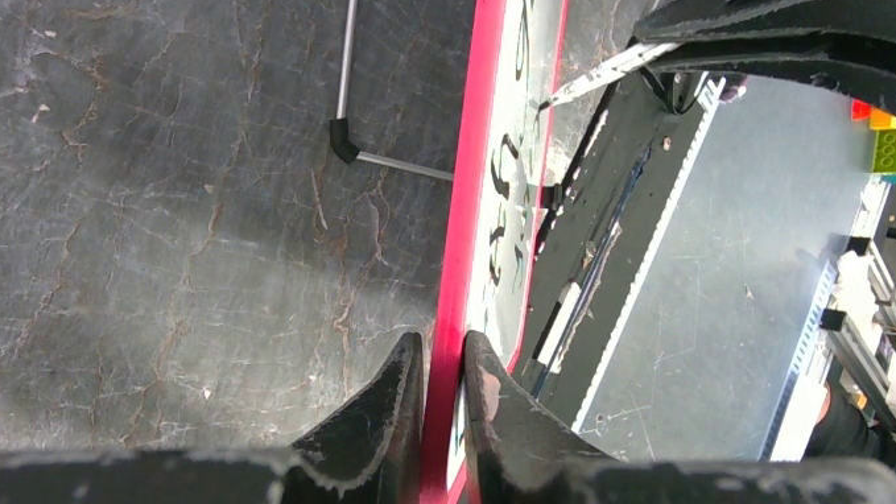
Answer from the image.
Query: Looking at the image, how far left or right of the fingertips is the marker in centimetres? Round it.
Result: right 9
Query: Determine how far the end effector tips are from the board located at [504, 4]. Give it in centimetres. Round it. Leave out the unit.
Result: 8
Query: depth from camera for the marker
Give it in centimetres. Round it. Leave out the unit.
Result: 26
